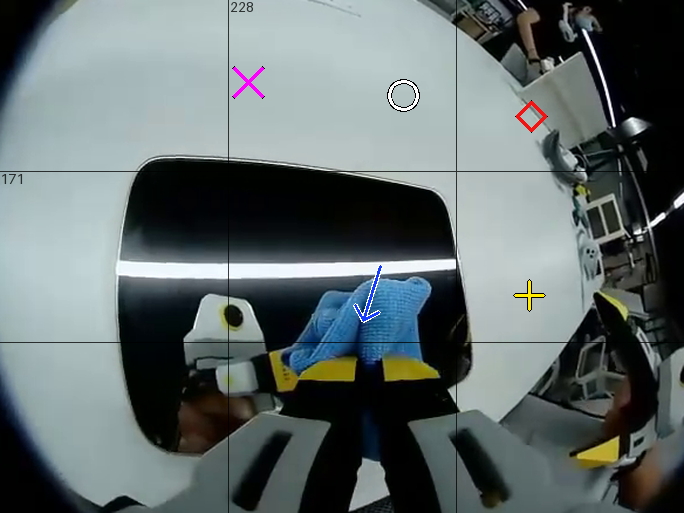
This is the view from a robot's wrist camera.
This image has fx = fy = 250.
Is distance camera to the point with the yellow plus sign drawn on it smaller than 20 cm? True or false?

false

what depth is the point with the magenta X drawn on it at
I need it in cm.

15.4

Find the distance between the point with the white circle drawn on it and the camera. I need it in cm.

23.6

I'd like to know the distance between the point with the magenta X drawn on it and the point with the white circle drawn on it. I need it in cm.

17.3

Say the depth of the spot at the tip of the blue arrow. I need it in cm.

11.7

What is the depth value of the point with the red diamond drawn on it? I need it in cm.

63.9

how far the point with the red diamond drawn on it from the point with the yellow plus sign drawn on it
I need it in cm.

87.0

